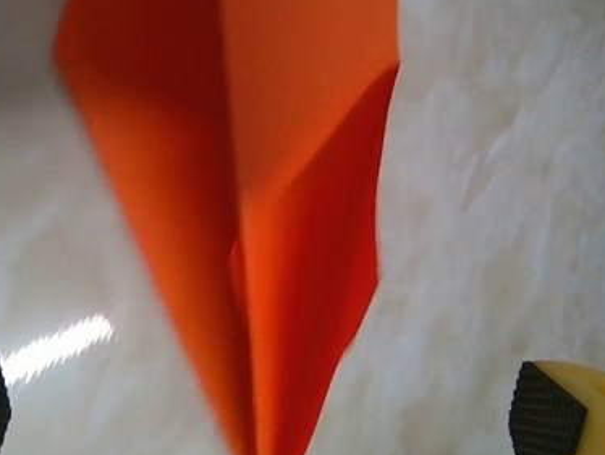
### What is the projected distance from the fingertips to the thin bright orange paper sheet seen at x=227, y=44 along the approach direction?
67 millimetres

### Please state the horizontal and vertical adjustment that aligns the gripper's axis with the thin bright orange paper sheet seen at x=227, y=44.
left by 7 millimetres and up by 33 millimetres

